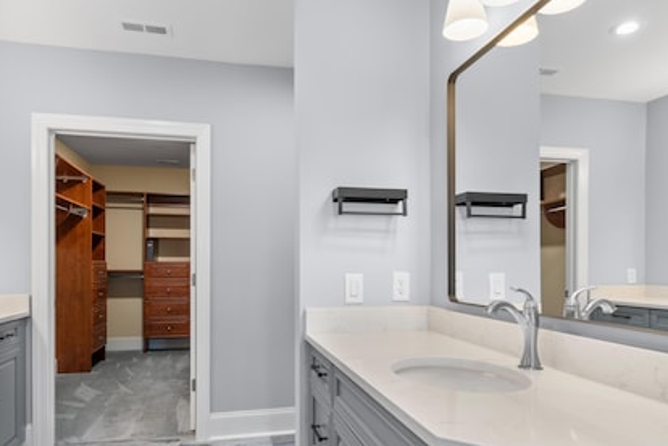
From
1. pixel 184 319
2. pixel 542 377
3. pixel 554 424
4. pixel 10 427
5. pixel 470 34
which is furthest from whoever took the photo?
pixel 184 319

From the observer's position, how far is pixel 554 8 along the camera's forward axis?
142 centimetres

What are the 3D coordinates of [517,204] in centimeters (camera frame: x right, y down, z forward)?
(64, -6, 158)

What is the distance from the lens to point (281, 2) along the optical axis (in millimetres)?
2540

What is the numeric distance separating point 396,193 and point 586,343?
0.98 meters

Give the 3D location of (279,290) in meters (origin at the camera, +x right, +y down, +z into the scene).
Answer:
(-0.38, 0.48, 3.08)

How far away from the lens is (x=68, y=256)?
4514 millimetres

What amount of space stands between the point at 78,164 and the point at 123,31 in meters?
3.00

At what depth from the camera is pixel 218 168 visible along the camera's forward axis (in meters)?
3.06

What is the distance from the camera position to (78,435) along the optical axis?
9.48 ft

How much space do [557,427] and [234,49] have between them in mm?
2873

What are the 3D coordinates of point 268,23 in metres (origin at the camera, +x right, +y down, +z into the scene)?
(-0.39, -1.16, 2.72)

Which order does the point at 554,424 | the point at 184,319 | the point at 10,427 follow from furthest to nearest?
the point at 184,319, the point at 10,427, the point at 554,424

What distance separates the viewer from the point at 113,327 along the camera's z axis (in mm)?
5776

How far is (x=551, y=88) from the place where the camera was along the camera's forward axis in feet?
4.63

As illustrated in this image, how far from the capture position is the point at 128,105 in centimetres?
298

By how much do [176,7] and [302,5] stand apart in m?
0.94

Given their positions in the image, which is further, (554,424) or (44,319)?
(44,319)

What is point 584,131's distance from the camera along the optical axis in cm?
130

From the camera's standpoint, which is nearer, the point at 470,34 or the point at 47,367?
the point at 470,34

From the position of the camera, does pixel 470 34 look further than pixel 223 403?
No

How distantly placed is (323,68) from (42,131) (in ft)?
6.50

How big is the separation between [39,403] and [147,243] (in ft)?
11.5
